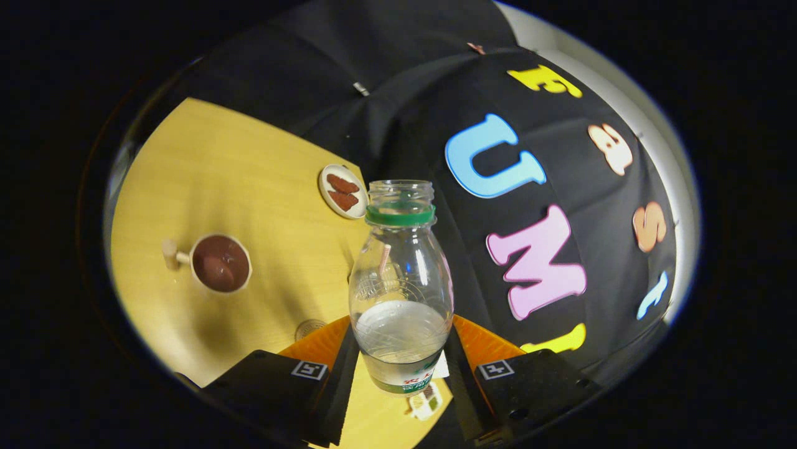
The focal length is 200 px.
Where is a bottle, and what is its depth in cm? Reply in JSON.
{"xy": [400, 279], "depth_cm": 9.3}
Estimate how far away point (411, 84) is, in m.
0.719
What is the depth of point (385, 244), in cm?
9.5
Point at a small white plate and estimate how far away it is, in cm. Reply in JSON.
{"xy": [339, 170], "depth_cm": 64.9}
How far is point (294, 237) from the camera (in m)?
0.415
